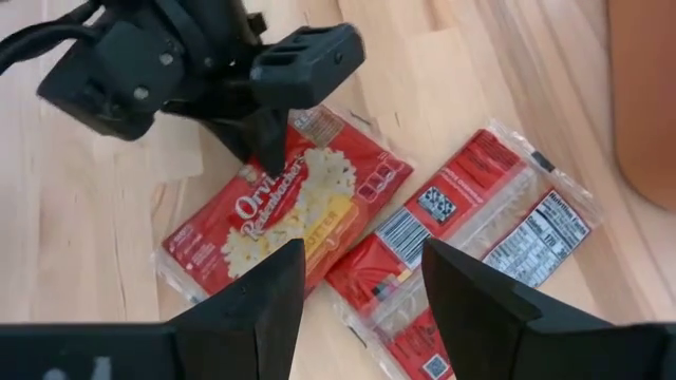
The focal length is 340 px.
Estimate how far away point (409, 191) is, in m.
0.256
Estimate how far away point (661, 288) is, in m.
0.228
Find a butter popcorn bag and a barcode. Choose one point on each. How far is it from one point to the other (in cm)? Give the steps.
Butter popcorn bag: pixel (318, 204), depth: about 24.9 cm
Barcode: pixel (402, 232), depth: about 24.1 cm
Offset in the image plane: about 6.3 cm
Depth offset = 24.9 - 24.1 = 0.8 cm
Distance = sqrt(offset in the image plane^2 + depth offset^2) = sqrt(6.3^2 + 0.8^2) = 6.4 cm
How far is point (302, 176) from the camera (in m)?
0.255
